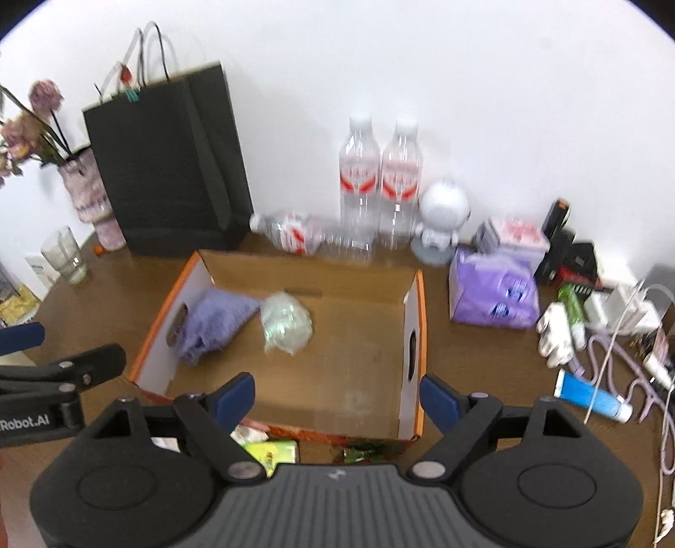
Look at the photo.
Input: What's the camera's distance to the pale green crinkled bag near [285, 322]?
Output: It's 15.1 inches away.
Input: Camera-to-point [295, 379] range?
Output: Depth: 15.2 inches.
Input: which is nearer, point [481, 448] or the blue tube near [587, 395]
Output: Point [481, 448] is closer to the camera.
